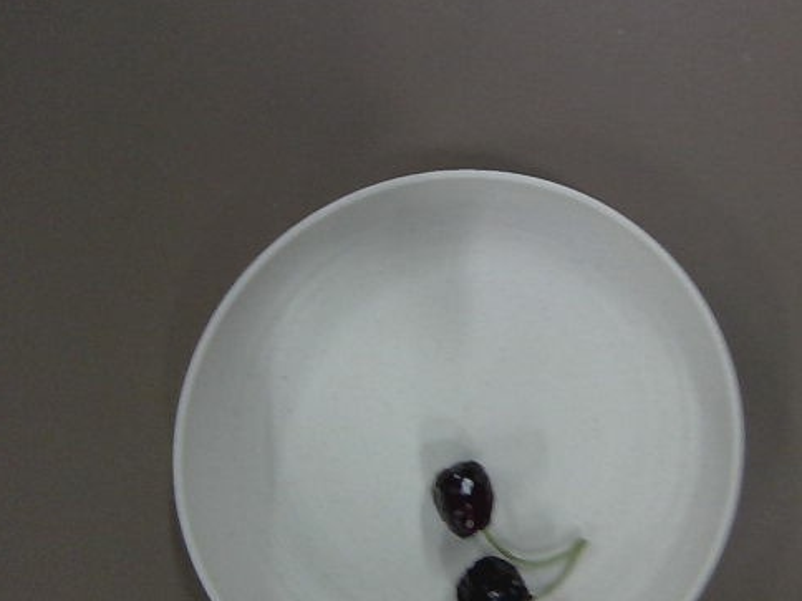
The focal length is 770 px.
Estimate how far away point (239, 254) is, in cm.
28.3
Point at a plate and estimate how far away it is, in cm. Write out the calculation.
Location: (443, 318)
Edges: (178, 412), (739, 412)
Apparent size = 739 − 178 = 561 px
Real size ≈ 19.3 cm
Depth = focal length × real size / apparent size = 770 × 19.3 / 561 = 26.5 cm
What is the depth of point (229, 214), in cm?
28.3
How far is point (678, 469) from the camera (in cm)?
28.7
